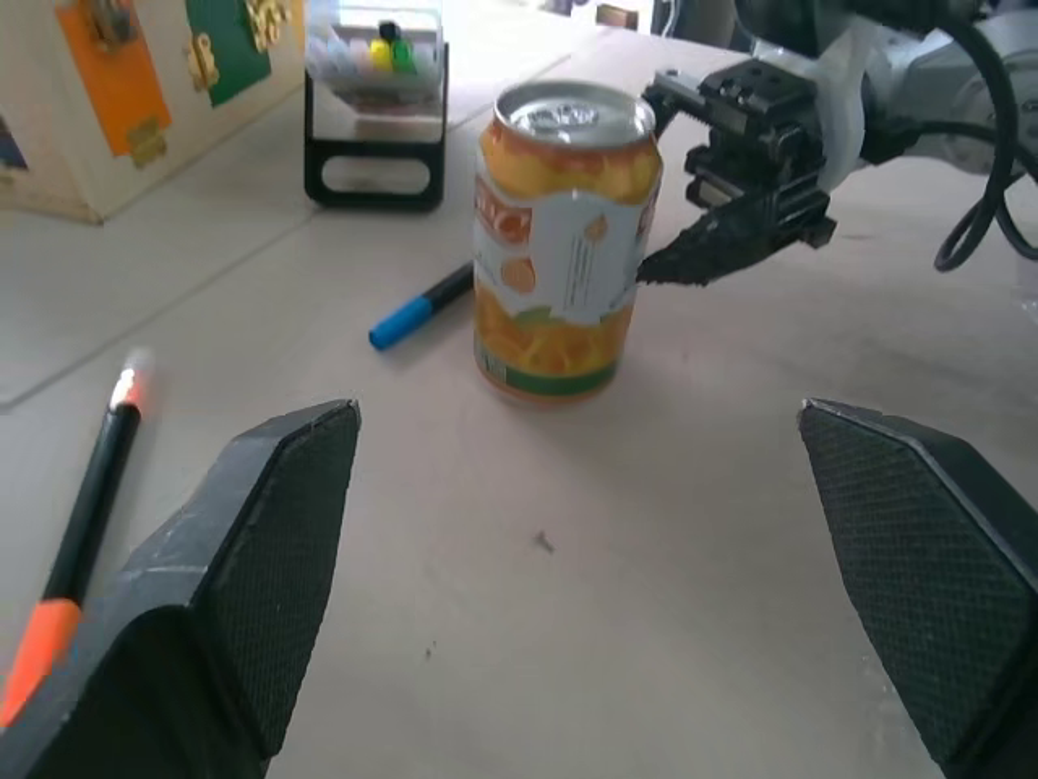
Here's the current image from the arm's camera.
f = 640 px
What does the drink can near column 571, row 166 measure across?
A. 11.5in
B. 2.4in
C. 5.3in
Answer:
B.
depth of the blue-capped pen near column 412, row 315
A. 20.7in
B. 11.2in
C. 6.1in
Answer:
B.
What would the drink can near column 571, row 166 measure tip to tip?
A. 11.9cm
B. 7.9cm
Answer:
A.
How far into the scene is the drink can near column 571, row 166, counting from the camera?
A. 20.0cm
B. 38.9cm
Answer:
A.
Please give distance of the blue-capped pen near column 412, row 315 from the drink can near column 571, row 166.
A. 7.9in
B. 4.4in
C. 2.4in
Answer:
B.
